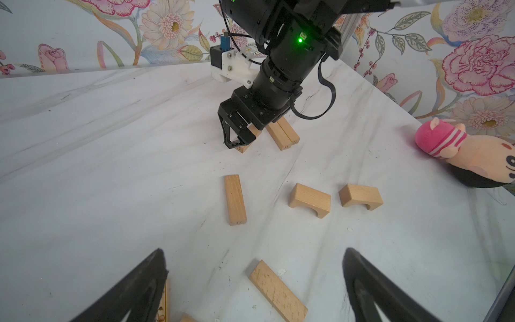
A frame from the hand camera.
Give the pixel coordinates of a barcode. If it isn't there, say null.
null
For the plain block near (278,290), what's the left/right correction for the gripper (cm)? No need to be exact. Positive means right. If it isn't there, say null.
3
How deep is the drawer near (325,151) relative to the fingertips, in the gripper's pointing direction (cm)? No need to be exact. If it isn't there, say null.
null
